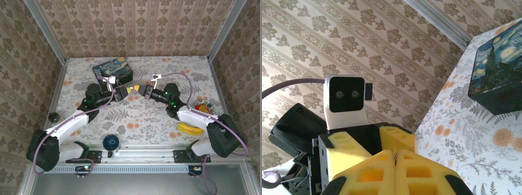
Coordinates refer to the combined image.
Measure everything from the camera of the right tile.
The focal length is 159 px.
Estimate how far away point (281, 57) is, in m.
0.613
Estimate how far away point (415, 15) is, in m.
0.717
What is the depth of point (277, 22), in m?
0.602
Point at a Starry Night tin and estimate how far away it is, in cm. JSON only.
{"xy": [497, 77], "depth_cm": 31.3}
